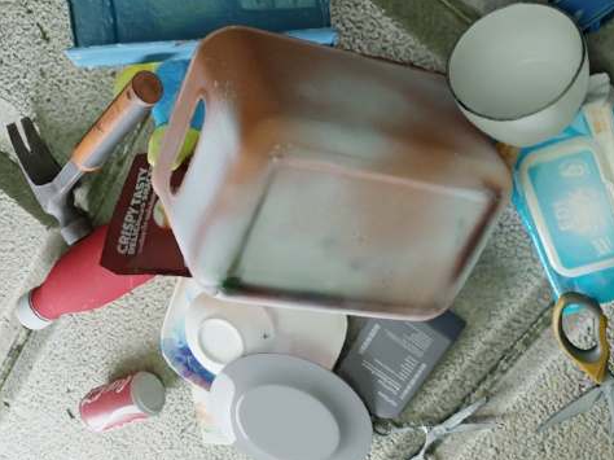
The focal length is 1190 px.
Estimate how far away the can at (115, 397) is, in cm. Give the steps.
Edges: (77, 414), (165, 388)
Physical size parallel to the image plane ≈ 10.6 cm
Size in pixels = √((165 - 77)² + (414 - 388)²) = 92 px
Distance = focal length · physical size / size in pixels = 1190 · 10.6 / 92 = 137.1 cm
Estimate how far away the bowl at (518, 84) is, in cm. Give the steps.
Edges: (518, 2), (518, 148)
Physical size parallel to the image plane ≈ 11.9 cm
Size in pixels = 148 - 2 = 146 px
Distance = focal length · physical size / size in pixels = 1190 · 11.9 / 146 = 97.0 cm
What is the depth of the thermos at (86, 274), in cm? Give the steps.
Edges: (16, 314), (152, 276)
Physical size parallel to the image plane ≈ 15.2 cm
Size in pixels = √((152 - 16)² + (314 - 276)²) = 141 px
Distance = focal length · physical size / size in pixels = 1190 · 15.2 / 141 = 128.3 cm
